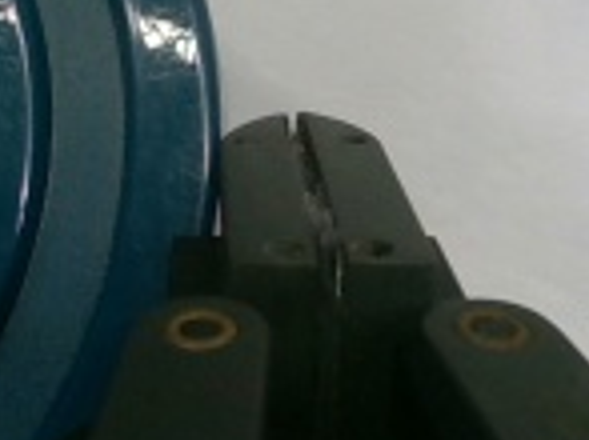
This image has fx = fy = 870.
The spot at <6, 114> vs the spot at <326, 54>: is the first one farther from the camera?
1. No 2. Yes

1.

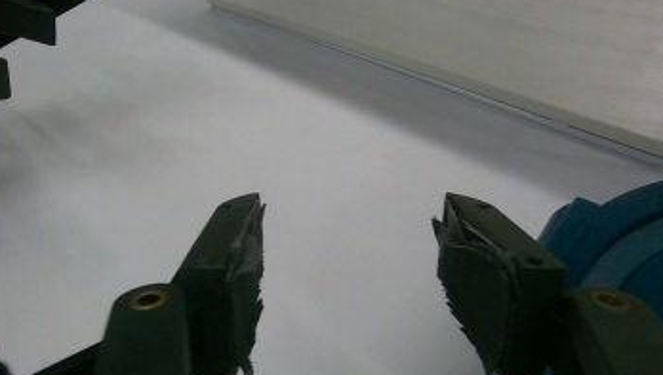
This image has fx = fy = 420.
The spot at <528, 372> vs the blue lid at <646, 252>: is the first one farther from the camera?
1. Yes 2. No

2.

